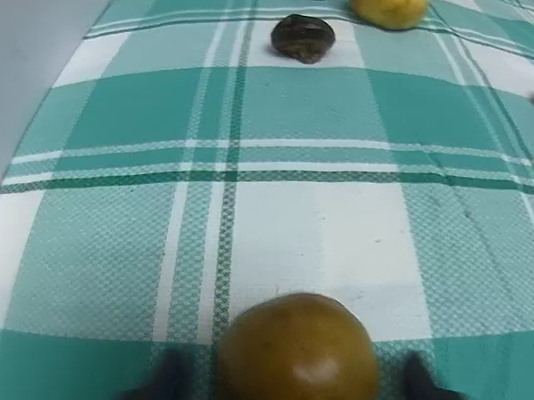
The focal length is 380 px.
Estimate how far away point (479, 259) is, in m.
0.153
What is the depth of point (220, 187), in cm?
16.8
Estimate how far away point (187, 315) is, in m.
0.137
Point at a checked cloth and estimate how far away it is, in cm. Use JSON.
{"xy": [191, 175], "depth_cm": 17.1}
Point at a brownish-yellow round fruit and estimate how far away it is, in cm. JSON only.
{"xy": [296, 364], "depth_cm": 9.1}
